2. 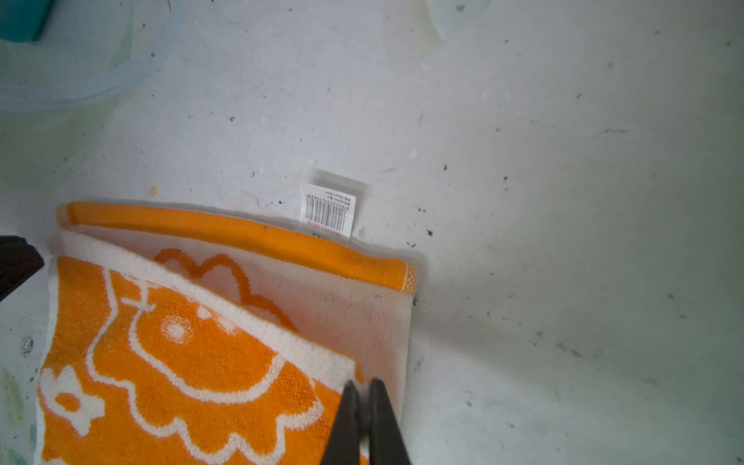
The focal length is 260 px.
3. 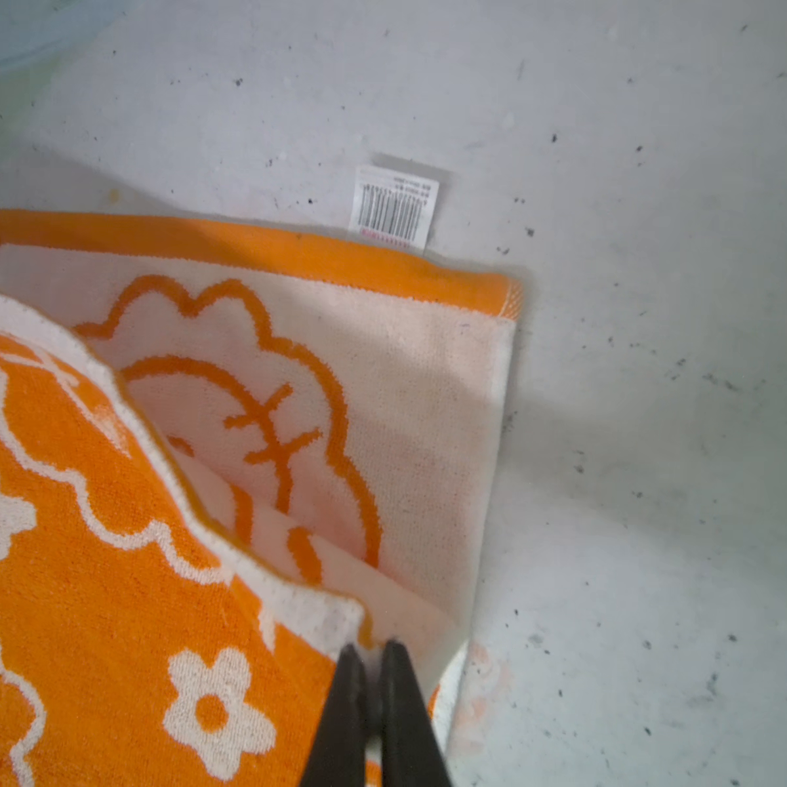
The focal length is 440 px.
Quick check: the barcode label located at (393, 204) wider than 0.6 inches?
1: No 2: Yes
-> 2
